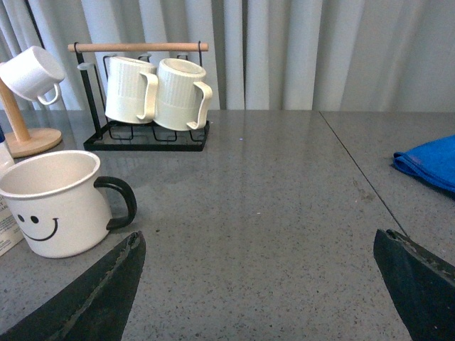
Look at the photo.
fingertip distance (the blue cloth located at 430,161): 42.6 cm
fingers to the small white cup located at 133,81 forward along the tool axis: 35.6 cm
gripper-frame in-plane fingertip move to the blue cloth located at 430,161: right 28.8 cm and down 12.0 cm
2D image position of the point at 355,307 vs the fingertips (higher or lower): lower
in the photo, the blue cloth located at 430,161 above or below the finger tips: above
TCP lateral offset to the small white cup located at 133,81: left 15.0 cm
